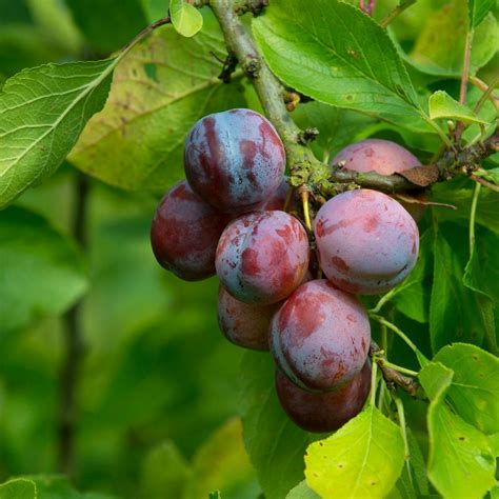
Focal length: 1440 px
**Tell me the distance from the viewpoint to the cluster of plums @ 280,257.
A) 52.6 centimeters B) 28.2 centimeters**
A

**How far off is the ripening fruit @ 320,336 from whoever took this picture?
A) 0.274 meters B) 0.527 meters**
B

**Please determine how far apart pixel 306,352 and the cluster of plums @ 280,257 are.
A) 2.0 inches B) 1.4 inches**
B

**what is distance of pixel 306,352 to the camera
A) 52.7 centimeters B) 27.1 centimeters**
A

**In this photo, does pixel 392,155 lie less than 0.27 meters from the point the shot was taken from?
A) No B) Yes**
A

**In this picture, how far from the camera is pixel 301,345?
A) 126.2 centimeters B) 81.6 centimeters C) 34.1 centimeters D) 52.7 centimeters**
D

